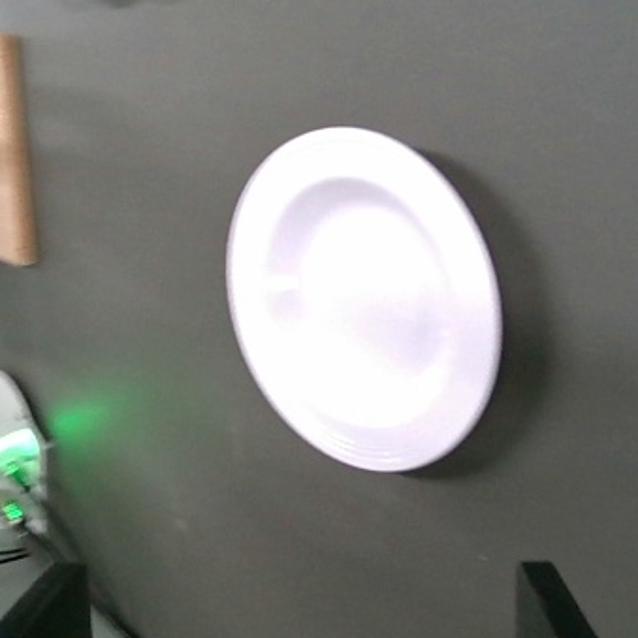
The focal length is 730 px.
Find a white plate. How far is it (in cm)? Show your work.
Location: (362, 288)
Endpoints: (309, 135), (419, 465)
Span in pixels = √((419 - 309)² + (465 - 135)²) = 348 px
Actual span ≈ 21.2 cm
Depth = focal length × actual span / span in pixels = 730 × 21.2 / 348 = 44.5 cm
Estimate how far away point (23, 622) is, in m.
0.12
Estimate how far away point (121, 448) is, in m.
0.76
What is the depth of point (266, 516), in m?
0.62
